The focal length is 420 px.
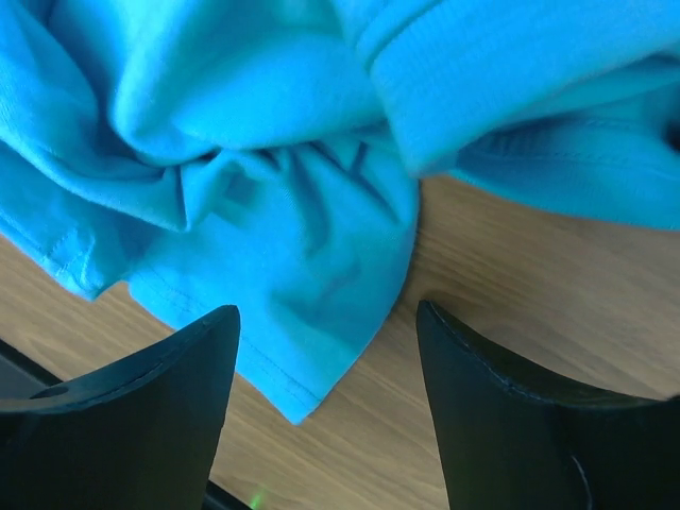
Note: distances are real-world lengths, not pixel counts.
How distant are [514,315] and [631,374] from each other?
0.043m

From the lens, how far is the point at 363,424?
0.189 metres

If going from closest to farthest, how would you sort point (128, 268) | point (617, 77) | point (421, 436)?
point (617, 77)
point (128, 268)
point (421, 436)

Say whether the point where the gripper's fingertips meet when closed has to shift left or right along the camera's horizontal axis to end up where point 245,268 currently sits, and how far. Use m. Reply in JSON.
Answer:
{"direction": "left", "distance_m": 0.031}

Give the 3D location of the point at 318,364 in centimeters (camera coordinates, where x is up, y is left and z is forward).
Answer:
(-4.4, 1.0, 17.4)

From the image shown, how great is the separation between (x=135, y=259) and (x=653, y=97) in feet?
0.566

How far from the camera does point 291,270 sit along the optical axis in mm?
149

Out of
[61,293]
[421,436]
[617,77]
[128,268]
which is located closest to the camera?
[617,77]

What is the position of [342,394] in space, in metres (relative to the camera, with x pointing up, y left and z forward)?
(-0.060, 0.000, 0.184)

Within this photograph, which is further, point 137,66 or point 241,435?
point 241,435

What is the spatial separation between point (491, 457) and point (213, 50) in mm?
103

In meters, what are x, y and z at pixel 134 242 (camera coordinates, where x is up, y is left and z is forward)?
(0.006, 0.079, 0.159)

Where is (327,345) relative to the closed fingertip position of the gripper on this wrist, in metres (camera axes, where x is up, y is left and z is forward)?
(-0.015, 0.000, 0.016)

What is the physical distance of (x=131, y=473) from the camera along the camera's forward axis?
0.074 meters

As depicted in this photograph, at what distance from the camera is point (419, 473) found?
192 millimetres

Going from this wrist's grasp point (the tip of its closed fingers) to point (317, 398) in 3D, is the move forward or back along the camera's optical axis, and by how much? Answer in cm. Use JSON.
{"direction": "forward", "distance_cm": 3.4}

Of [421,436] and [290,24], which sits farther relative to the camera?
[421,436]

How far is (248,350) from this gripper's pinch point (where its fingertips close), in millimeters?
52

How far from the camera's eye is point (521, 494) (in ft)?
0.224

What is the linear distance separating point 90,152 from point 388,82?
0.284ft

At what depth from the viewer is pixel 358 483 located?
0.210 meters

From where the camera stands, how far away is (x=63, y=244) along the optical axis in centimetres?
12.7

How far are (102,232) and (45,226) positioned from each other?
0.052ft

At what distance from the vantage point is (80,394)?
72mm

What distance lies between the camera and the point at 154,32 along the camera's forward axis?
0.089 metres

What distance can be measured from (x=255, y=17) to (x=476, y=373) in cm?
9.0

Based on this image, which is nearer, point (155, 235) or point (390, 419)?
point (155, 235)
